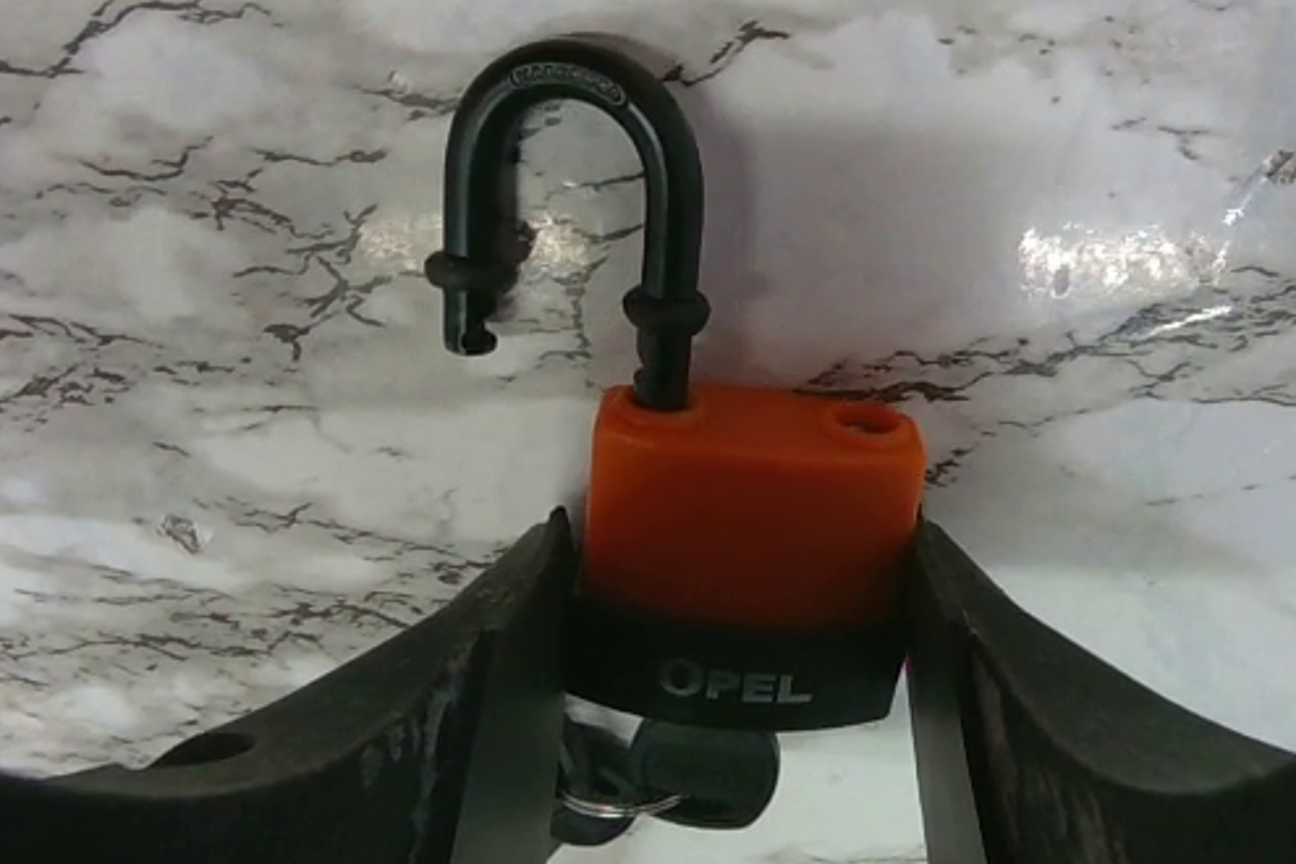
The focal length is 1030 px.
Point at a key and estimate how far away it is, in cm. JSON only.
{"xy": [723, 771], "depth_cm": 15.0}
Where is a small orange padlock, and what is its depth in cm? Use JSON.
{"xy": [755, 514], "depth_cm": 12.7}
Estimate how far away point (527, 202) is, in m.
0.129
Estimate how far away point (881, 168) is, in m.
0.125
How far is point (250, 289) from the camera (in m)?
0.137
